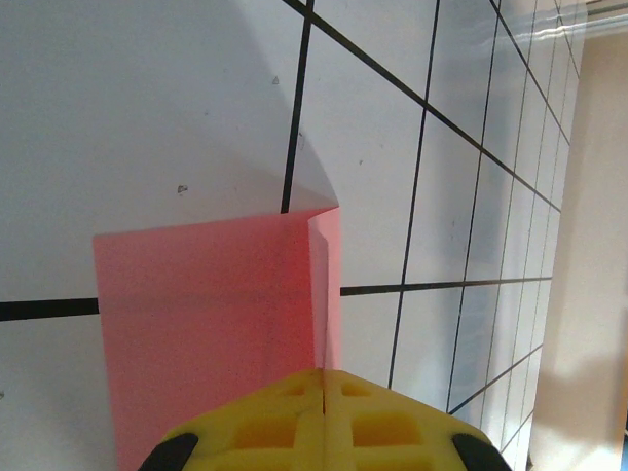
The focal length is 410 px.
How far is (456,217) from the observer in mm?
275

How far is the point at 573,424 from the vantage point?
62.4cm

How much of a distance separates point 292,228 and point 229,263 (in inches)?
1.15

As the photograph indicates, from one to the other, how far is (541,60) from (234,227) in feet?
1.382

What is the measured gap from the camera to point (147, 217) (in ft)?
0.344

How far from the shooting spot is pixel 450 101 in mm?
247

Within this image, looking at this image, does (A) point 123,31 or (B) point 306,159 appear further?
(B) point 306,159

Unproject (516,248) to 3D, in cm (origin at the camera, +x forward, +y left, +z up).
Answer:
(41.2, -20.6, -1.3)

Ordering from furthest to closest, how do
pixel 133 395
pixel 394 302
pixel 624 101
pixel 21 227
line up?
pixel 624 101 > pixel 394 302 > pixel 133 395 > pixel 21 227

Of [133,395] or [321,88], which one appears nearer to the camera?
[133,395]

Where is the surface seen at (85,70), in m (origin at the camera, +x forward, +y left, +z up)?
(0.090, 0.051, 0.037)

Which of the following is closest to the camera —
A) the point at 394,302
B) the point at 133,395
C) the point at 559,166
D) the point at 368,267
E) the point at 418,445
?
the point at 418,445

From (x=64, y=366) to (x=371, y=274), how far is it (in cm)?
13.4

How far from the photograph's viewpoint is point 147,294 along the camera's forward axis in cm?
10.7

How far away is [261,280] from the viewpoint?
13.8 cm

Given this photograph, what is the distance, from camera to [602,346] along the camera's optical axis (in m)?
0.610

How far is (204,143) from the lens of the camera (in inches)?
4.55

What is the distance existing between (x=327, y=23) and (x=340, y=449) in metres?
0.144

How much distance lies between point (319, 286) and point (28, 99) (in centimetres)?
11.0

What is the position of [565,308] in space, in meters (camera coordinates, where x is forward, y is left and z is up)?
(0.640, -0.400, -0.115)

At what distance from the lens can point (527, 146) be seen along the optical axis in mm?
406

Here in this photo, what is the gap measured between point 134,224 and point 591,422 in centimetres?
74.9

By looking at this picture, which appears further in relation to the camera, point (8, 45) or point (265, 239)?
point (265, 239)
